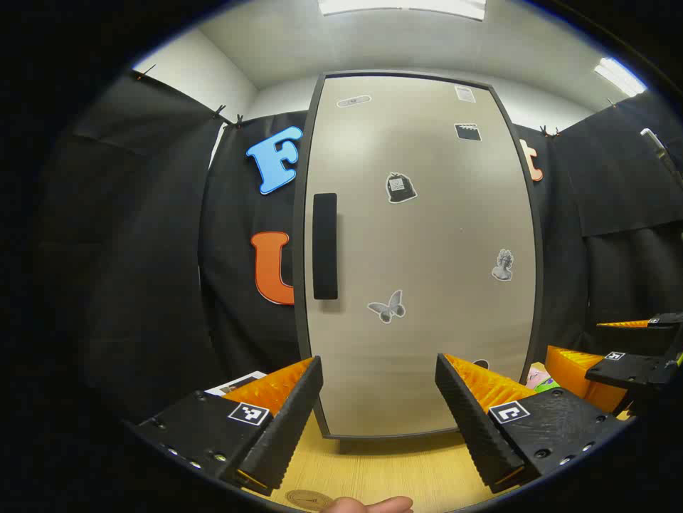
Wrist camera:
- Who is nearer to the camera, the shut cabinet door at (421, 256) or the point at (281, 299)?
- The shut cabinet door at (421, 256).
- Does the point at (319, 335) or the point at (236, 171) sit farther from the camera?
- The point at (236, 171).
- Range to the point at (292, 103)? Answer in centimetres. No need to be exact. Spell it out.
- Ninety-six centimetres.
